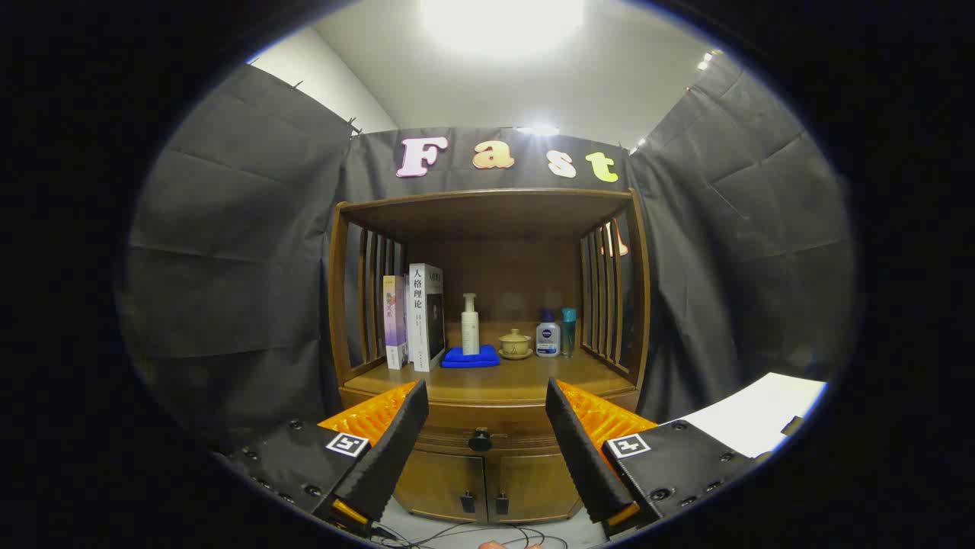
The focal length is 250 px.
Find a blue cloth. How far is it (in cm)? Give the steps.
Pixel: (485, 359)
Opposite edges: (443, 359), (497, 354)
Apparent size = √((497 - 443)² + (359 - 354)²) = 54 px
Physical size ≈ 12.4 cm
Depth = focal length · physical size / apparent size = 250 · 12.4 / 54 = 57.4 cm
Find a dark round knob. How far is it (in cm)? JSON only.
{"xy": [478, 443], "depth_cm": 30.2}
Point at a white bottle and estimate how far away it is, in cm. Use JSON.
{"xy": [468, 317], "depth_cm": 60.9}
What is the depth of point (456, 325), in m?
0.70
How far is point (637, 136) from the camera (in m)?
1.43
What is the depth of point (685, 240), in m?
0.92
